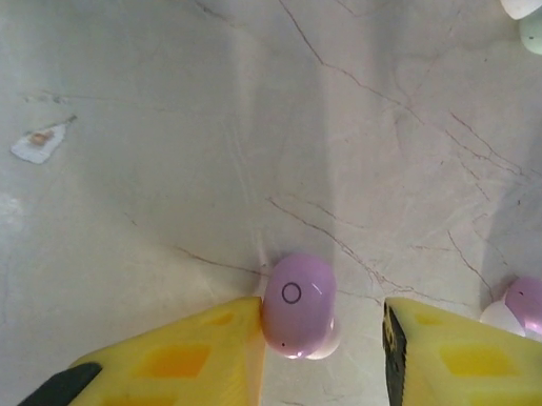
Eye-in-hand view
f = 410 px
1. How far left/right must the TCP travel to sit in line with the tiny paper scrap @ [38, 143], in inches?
left: 2.0 in
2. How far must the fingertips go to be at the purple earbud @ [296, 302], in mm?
11 mm
